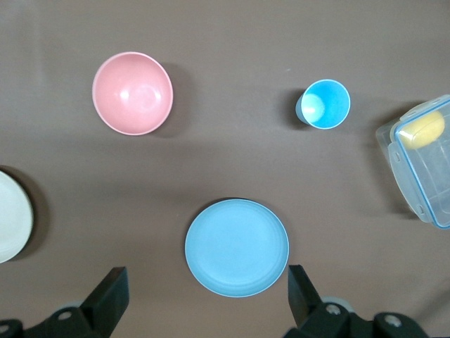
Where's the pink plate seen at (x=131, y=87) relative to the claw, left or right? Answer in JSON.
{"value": "left"}

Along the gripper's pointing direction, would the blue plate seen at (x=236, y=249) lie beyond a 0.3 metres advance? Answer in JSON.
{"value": true}

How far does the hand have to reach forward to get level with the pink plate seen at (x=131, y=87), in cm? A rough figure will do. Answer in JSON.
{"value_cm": 34}

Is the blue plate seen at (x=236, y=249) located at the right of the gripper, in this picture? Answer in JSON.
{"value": true}

